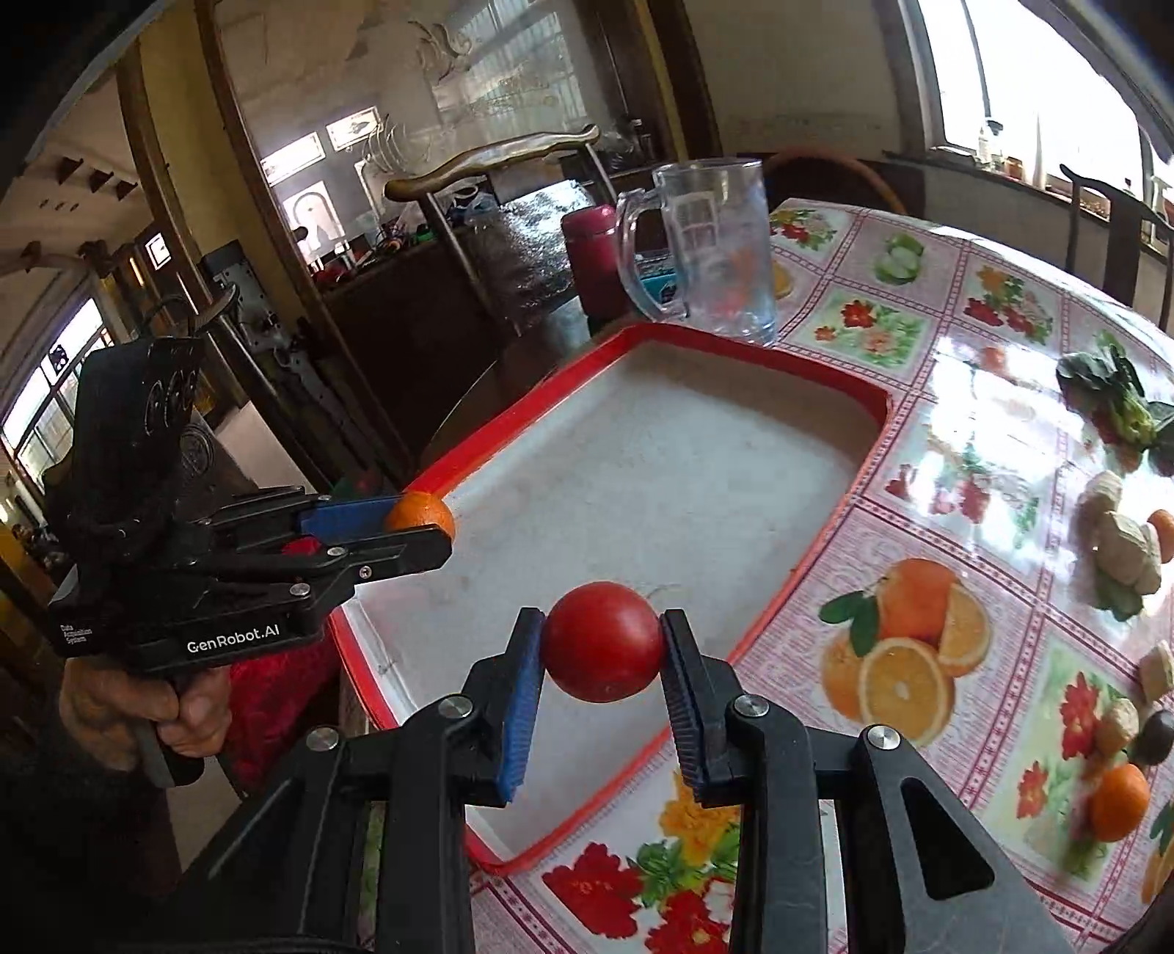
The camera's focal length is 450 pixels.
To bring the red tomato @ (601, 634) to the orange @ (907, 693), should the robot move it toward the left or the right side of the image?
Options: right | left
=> right
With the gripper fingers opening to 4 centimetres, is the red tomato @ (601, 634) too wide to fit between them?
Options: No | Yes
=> No
